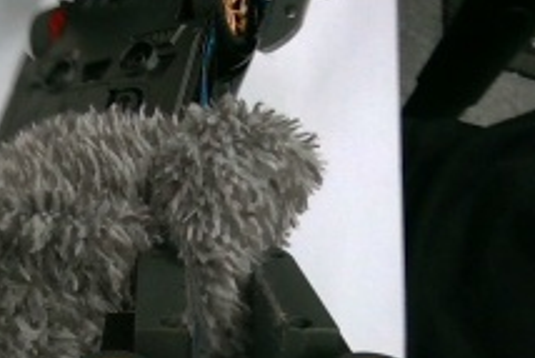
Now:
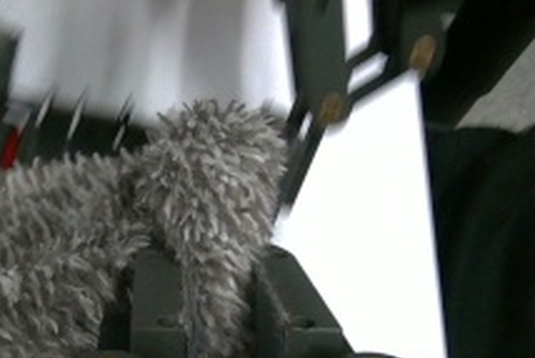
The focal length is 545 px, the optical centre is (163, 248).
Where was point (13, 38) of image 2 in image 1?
out of view
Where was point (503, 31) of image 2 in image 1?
[489, 42]
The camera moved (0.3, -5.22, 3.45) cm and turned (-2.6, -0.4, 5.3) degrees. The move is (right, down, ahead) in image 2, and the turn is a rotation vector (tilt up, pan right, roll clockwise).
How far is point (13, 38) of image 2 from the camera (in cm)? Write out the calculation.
Same point in image 1: out of view, so can't triangulate
Depth ~ 12.4 cm
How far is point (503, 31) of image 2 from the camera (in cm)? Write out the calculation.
Same point in image 1: (489, 42)
Lens distortion: small
With the camera's turn undone = (489, 42) rotated by (2.6, 0.4, -5.3) degrees = (479, -18)
Shift in y = -18 - 31 = -49 px
Pixels from centre = -18 - 248 = -266 px
Depth = (focal length * move down - pixels from centre * move ahead) / shift = (545 * (-5.22) - (-266) * 3.45) / (-49) = (-2844.9 - (-917.7)) / (-49) = -1927.2 / (-49) = 39.3 cm
